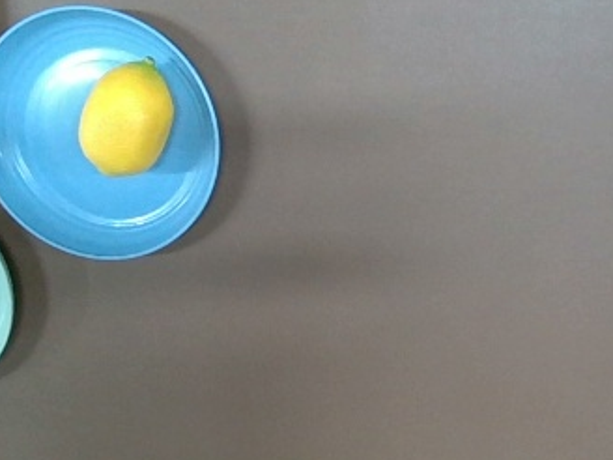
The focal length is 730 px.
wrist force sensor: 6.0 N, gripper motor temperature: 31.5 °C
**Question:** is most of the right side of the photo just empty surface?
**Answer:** yes, the right side is just bare grey-brown surface.

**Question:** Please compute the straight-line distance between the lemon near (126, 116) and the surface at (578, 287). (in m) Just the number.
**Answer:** 0.374

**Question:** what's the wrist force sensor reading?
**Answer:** 6.0 N

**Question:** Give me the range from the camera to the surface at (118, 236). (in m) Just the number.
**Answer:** 0.623

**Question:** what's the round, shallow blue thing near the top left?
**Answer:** it's a blue plate.

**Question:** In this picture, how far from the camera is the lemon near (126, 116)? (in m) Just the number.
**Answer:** 0.543

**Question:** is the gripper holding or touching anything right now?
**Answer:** no, the gripper isn't in view and nothing looks held or touched.

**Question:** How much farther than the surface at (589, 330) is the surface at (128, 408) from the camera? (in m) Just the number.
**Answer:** 0.104

